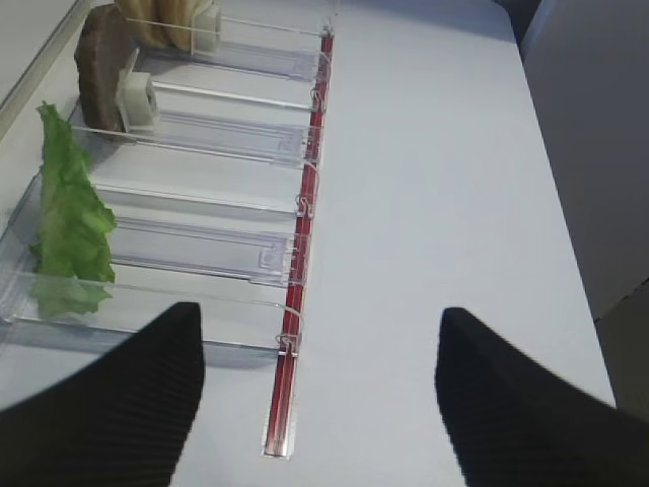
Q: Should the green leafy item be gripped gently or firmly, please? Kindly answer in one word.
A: Gently
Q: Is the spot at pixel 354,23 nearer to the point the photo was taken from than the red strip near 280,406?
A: No.
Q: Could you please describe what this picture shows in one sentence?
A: Two dark gripper fingers reach over a white table with a clear-sided rack holding a green lettuce leaf, a brown patty and tan bread-like pieces in separate slots, with a red strip running along its side.
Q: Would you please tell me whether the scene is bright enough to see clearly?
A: Yes, the scene is well lit and the table surface is easy to see.
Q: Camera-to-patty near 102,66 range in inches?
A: 12.3 inches.
